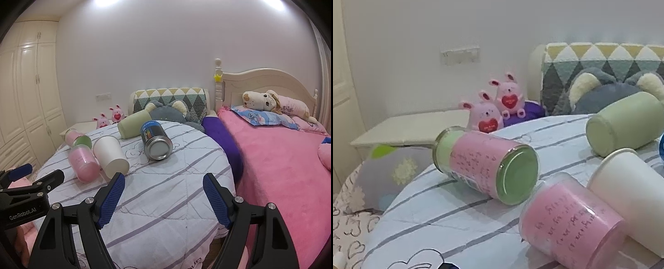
Q1. What depth would a depth sensor at the camera report for the spot at (445,6)? I need it in inches.
A1. The camera is 54.4 inches from the spot at (445,6).

Q2. Verify: the spot at (597,28) has smaller depth from the camera than the green-bottomed jar at (487,164).
A2. No

Q3. At what distance from the camera does the pale green cup at (627,127) appear? I need it in inches.
A3. It's 13.5 inches away.

Q4. Depth reading at the pink jar at (572,230)? I need it in inches.
A4. It's roughly 7.2 inches from the lens.

